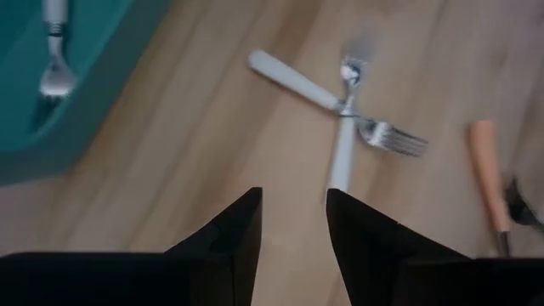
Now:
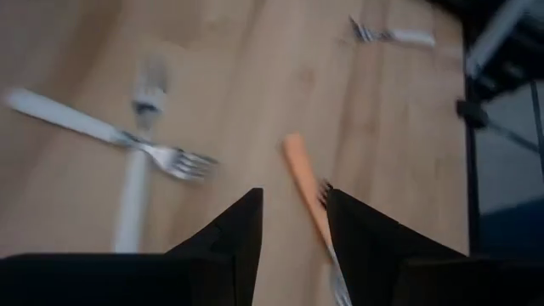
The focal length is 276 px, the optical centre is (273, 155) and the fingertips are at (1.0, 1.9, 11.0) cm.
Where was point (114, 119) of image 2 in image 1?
[324, 81]
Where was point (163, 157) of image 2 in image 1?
[370, 128]
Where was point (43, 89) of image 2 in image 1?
[271, 50]
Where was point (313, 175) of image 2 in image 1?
[497, 166]
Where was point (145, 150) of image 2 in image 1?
[354, 117]
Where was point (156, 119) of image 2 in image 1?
[361, 87]
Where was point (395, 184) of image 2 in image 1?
out of view
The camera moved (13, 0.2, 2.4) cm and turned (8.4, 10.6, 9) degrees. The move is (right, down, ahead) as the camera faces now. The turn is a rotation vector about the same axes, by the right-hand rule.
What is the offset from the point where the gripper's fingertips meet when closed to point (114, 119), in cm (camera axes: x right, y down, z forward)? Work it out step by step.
Same point in image 1: (324, 81)
Lens distortion: small
With the camera's turn undone = (324, 81) rotated by (-8.4, -10.6, -9) degrees = (263, 121)
Disparity in x = 263 − 114 = 149 px
Pixels from centre = 263 − 273 = -10 px
Depth = (focal length × move right − pixels from centre × move ahead) ÷ disparity = (276 × 13 − (-10) × 2.4) ÷ 149 = (3588 − (-24)) ÷ 149 = 3612 ÷ 149 = 24.2 cm
Right of the camera ≈ -14.1 cm
Down from the camera ≈ -3.2 cm
Offset = (right, down, depth) − fingertips = (-14.1, -3.2, 24.2) − (1.0, 1.9, 11.0) = (-15.1, -5.1, 13.2) cm
Between the fingers? no
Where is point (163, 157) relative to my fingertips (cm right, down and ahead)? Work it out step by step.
Same point in image 1: (370, 128)
Lens distortion: small
With the camera's turn undone = (370, 128) rotated by (-8.4, -10.6, -9) degrees = (313, 159)
Disparity in x = 313 − 163 = 150 px
Pixels from centre = 313 − 273 = 40 px
Depth = (focal length × move right − pixels from centre × move ahead) ÷ disparity = (276 × 13 − 40 × 2.4) ÷ 150 = (3588 − 96) ÷ 150 = 3492 ÷ 150 = 23.3 cm
Right of the camera = (x − centre x) × depth ÷ focal length = (163 − 273) × 23.3 ÷ 276 = -9.3 cm
Down from the camera = (y − centre y) × depth ÷ focal length = (157 − 155) × 23.3 ÷ 276 = 0.2 cm
Offset = (right, down, depth) − fingertips = (-9.3, 0.2, 23.3) − (1.0, 1.9, 11.0) = (-10.3, -1.7, 12.3) cm
Between the fingers? no
